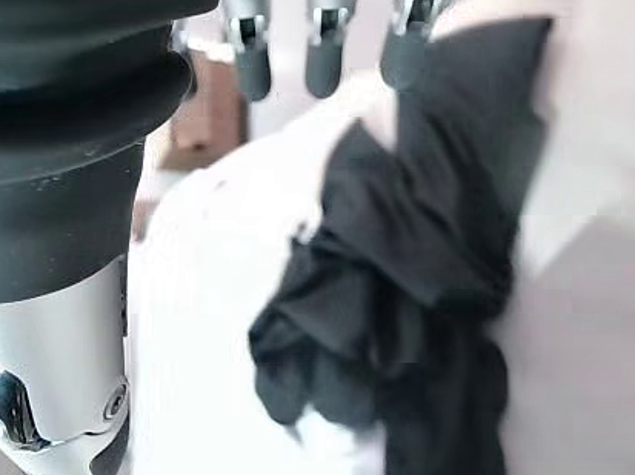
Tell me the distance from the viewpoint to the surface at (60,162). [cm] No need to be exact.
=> 5
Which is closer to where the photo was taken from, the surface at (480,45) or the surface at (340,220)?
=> surface at (480,45)
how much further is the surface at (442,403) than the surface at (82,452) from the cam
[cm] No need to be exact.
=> 29
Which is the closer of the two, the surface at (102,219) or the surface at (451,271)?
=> surface at (102,219)
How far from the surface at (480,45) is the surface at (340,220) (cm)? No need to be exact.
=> 18
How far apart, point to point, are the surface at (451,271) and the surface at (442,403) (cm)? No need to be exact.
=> 9
